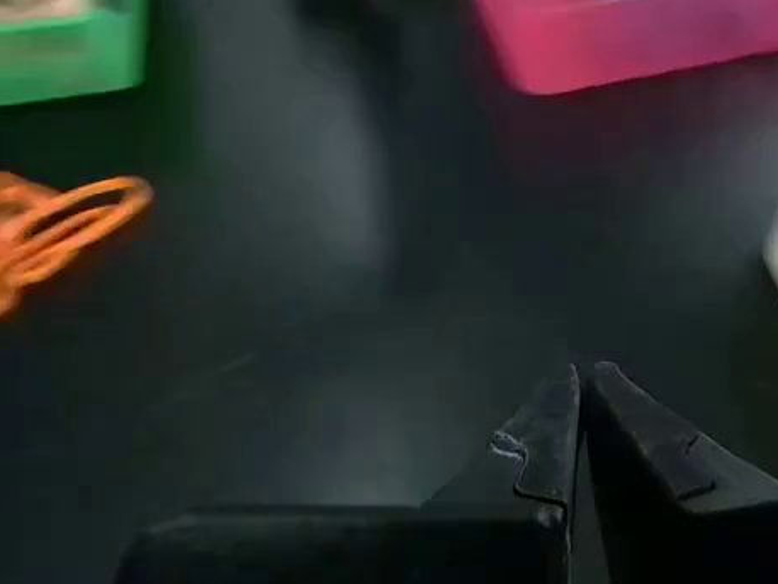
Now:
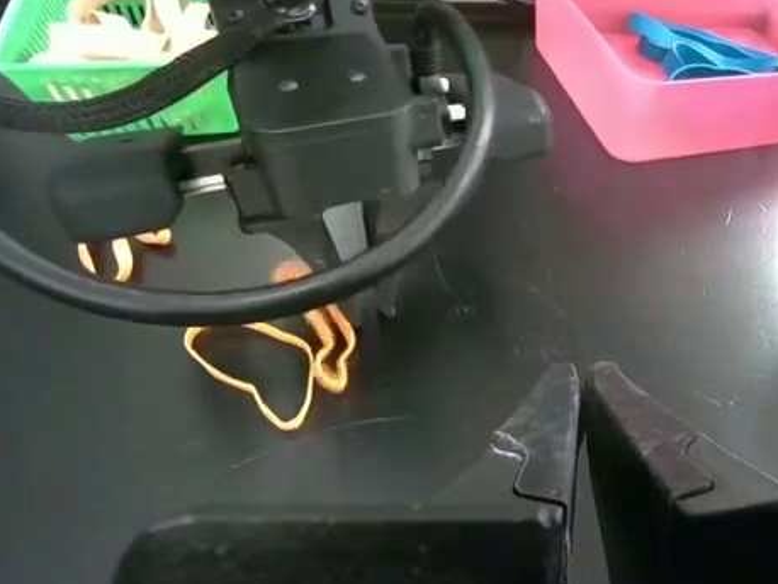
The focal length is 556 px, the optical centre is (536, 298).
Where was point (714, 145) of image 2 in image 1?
[645, 67]
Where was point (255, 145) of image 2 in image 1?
moved
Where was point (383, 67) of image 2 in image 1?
moved
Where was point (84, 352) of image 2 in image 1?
out of view
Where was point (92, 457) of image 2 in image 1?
out of view
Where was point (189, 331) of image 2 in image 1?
hidden
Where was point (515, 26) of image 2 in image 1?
out of view
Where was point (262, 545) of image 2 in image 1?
on the gripper
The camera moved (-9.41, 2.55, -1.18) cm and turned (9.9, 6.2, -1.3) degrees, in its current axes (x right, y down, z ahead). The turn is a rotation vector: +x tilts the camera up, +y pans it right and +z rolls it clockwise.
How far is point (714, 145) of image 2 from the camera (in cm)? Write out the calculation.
Match in image 1: (645, 67)
Lens distortion: small
Corrected for the turn = (645, 67) rotated by (-9.9, -6.2, 1.3) degrees = (583, 177)
Shift in x = 583 - 714 = -131 px
Pixels from centre = 583 - 536 = 47 px
Depth = (focal length * move right - pixels from centre * move ahead) / shift = (556 * (-9.41) - 47 * (-1.18)) / (-131) = (-5231.96 - (-55.46)) / (-131) = -5176.5 / (-131) = 39.5 cm
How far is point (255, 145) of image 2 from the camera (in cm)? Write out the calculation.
Match in image 1: it moved, so can't triangulate
Depth: about 15.7 cm
